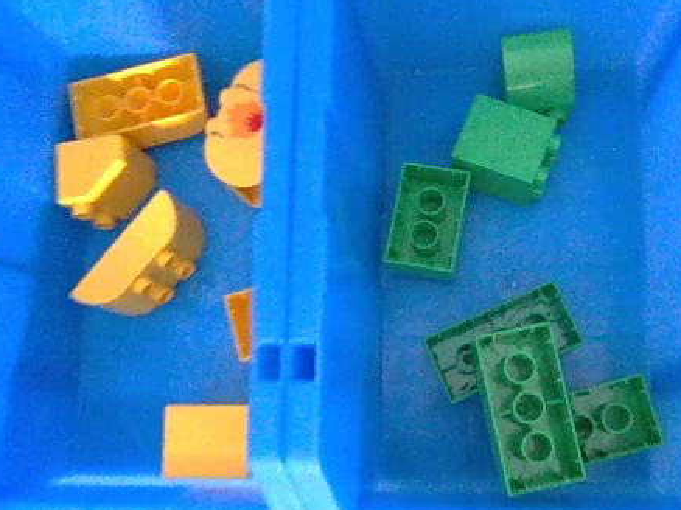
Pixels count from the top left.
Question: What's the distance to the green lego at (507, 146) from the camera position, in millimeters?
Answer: 267 mm

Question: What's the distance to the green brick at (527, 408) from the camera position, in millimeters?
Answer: 245 mm

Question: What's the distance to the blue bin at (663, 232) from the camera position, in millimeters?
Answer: 267 mm

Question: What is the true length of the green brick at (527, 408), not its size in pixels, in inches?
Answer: 2.5 in

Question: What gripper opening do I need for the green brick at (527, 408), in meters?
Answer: 0.034 m

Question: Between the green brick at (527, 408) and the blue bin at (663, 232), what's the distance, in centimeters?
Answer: 10.1 cm

